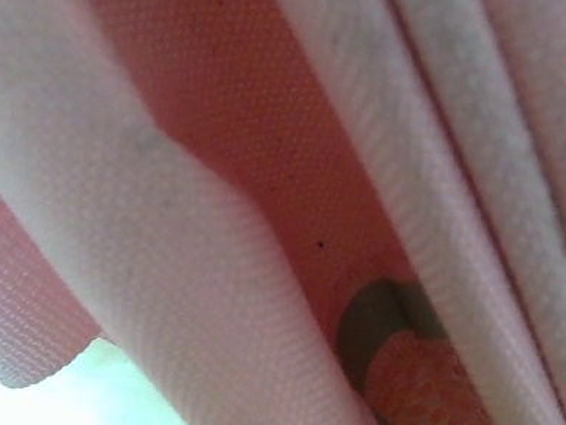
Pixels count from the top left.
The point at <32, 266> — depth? Approx. 8.4 cm.
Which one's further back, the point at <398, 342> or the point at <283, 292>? The point at <398, 342>.
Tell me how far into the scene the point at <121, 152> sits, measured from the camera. Approx. 4.9 cm.
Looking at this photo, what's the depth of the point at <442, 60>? Approx. 4.9 cm.
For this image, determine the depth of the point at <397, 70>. Approx. 5.0 cm.
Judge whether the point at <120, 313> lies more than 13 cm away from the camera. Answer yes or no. No.
